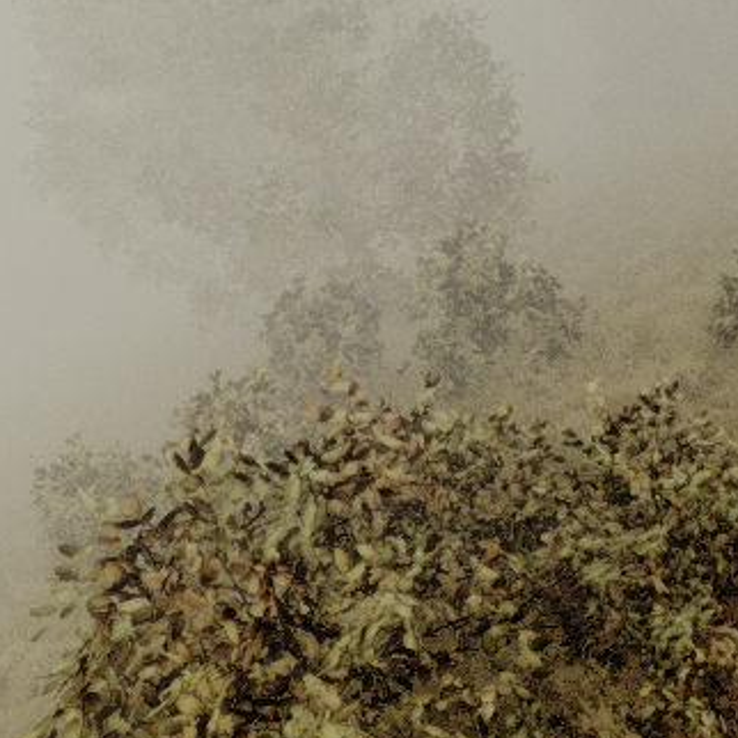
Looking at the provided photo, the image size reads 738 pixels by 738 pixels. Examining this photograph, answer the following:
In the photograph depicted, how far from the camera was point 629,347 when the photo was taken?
13129 millimetres

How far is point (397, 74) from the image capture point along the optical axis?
22.5 meters

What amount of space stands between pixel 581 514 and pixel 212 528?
2.74 meters

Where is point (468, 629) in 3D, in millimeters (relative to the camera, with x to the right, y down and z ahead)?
(880, 2300, 6477)

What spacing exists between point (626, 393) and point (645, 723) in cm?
611

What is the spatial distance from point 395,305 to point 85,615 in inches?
552

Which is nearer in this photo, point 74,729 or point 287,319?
point 74,729

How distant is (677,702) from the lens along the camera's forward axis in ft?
15.9

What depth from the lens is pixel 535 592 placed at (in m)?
6.18

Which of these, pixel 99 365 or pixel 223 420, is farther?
pixel 99 365

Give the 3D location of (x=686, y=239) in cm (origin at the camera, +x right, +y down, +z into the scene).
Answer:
(744, -303, 1709)

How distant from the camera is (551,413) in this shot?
10852mm

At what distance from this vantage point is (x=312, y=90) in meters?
17.6

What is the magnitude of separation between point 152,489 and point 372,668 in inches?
363

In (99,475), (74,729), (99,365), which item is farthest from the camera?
(99,365)

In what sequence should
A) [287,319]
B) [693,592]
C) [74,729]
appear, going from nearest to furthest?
[74,729] < [693,592] < [287,319]

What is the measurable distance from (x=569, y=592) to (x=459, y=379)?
783 centimetres

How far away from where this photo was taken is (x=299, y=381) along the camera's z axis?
51.0ft

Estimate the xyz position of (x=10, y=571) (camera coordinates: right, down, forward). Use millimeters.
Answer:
(-6985, 3954, 14380)

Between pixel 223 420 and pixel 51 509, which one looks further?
pixel 51 509

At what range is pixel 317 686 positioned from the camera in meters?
3.86
